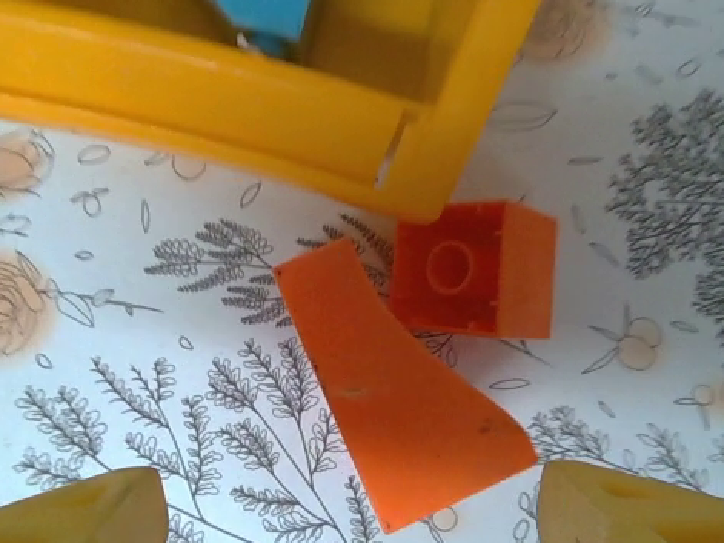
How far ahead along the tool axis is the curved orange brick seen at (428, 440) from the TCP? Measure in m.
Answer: 0.033 m.
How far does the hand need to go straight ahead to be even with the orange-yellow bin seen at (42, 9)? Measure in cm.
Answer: 5.9 cm.
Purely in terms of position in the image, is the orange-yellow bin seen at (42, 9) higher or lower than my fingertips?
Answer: Higher.
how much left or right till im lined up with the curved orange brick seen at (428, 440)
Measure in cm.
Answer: Right: 1.7 cm.
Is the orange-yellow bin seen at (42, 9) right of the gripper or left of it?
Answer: Left.
